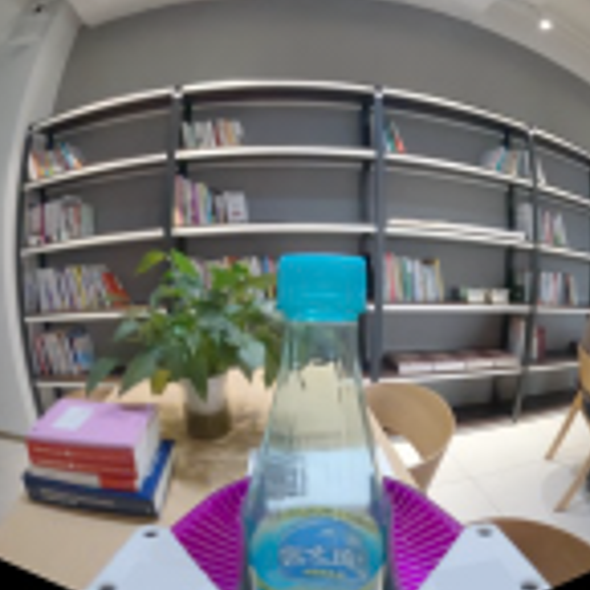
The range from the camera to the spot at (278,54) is 6.4 ft.
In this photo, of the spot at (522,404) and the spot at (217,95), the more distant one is the spot at (522,404).
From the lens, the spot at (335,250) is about 7.0 ft away.
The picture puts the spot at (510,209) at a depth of 6.9 ft.
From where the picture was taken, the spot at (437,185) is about 6.9 ft away.
